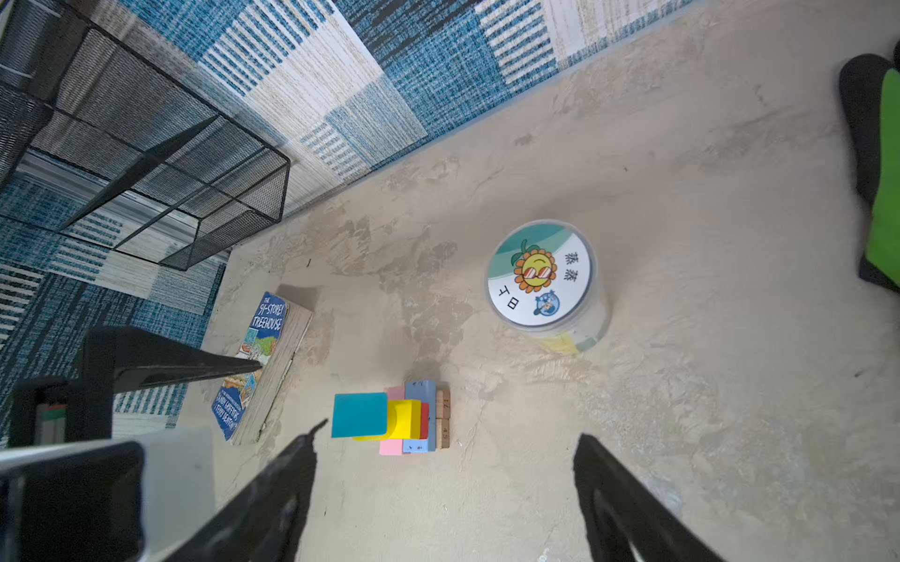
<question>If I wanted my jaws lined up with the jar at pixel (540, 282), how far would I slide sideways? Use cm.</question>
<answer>Right: 7.1 centimeters.</answer>
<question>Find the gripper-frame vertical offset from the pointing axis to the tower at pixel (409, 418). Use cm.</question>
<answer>Down: 14.1 centimeters.</answer>
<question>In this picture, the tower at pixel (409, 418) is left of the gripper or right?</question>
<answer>Left.</answer>
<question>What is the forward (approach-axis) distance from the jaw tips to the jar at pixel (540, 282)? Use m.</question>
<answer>Around 0.139 meters.</answer>
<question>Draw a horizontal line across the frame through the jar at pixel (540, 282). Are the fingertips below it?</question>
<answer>Yes.</answer>
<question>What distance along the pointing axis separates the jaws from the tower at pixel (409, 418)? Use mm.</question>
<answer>Around 134 millimeters.</answer>
